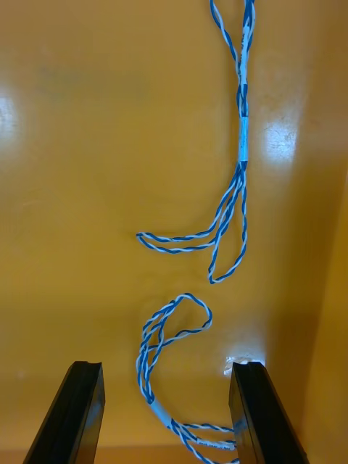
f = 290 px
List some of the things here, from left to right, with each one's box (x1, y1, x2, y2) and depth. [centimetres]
- blue white twisted cable: [136, 293, 236, 464], 15.7 cm
- blue white twisted cable: [137, 0, 255, 284], 14.2 cm

